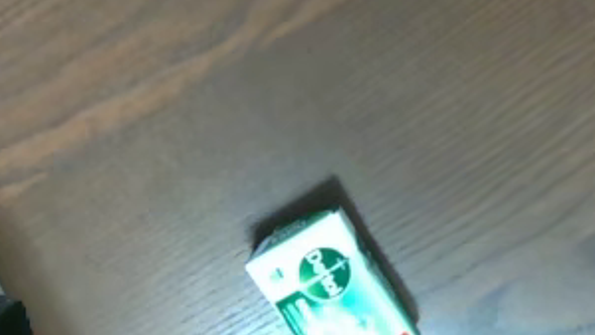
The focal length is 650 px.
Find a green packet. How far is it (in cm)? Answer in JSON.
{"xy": [314, 272], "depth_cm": 32.7}
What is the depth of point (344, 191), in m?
0.353
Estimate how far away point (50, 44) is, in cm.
34.9
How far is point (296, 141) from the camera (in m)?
0.351
